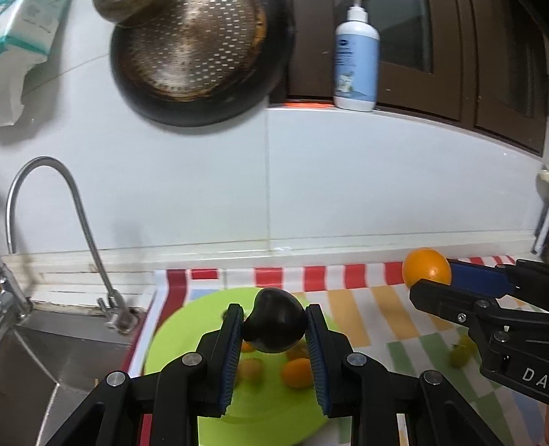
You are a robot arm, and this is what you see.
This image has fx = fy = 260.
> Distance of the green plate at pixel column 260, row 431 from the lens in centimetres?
approximately 17.1 cm
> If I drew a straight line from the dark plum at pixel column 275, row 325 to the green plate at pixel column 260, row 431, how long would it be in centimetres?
approximately 15.2 cm
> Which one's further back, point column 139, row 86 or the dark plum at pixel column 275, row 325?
point column 139, row 86
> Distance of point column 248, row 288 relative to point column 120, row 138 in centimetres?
approximately 27.2 cm
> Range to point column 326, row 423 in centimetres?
approximately 18.3 cm
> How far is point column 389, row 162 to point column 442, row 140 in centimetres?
approximately 10.5 cm
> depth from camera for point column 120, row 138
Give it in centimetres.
approximately 29.0 cm
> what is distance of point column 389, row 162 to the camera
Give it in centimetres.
approximately 33.8 cm
